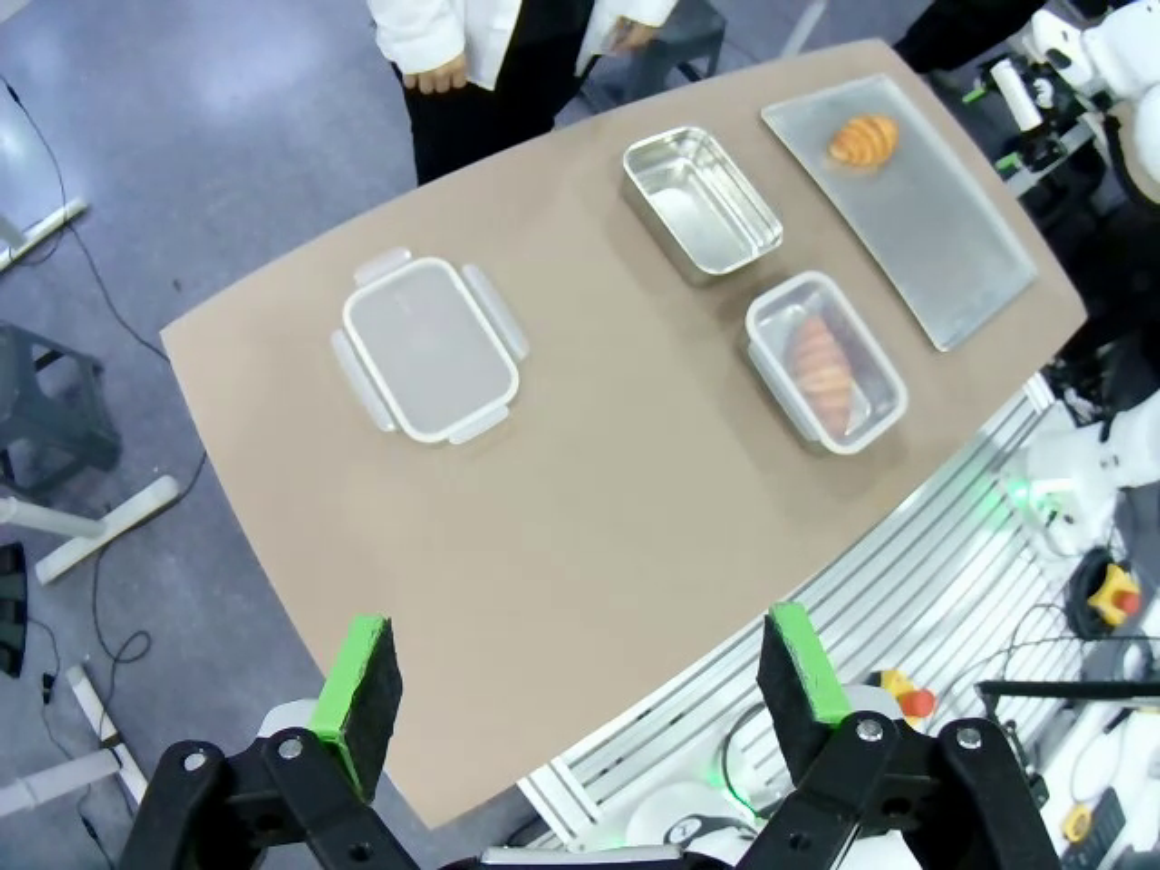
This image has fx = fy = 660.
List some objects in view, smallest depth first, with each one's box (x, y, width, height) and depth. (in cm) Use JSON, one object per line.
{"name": "clear plastic lid", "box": [343, 257, 175, 185], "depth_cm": 65.7}
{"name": "croissant", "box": [790, 315, 64, 122], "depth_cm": 68.3}
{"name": "red emergency stop button", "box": [897, 689, 38, 29], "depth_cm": 69.7}
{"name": "metal container", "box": [747, 272, 161, 183], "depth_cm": 72.6}
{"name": "metal container", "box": [622, 127, 161, 158], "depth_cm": 75.7}
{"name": "croissant", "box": [828, 114, 71, 55], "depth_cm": 78.6}
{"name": "silver metal tray", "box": [761, 76, 276, 274], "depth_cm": 81.2}
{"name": "red emergency stop button", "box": [1113, 591, 29, 25], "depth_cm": 81.7}
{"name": "gray plastic stool", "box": [0, 321, 121, 179], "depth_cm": 121.6}
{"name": "gray plastic stool", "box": [582, 0, 145, 111], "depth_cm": 143.8}

